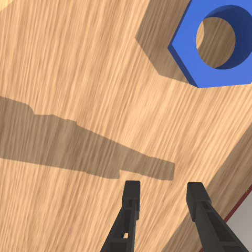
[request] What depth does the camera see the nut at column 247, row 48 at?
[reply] Roughly 82 mm
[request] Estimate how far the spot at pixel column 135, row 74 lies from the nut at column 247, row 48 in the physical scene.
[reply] Roughly 54 mm
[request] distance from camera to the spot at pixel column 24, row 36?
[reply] Roughly 106 mm
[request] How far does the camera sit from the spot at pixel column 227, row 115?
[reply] Roughly 107 mm
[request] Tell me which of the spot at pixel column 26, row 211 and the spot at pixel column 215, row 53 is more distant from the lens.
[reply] The spot at pixel column 26, row 211
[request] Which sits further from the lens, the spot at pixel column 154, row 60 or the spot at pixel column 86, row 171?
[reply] The spot at pixel column 86, row 171
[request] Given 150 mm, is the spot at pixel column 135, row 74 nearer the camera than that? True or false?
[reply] True
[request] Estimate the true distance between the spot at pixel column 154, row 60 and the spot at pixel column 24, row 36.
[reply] Roughly 68 mm
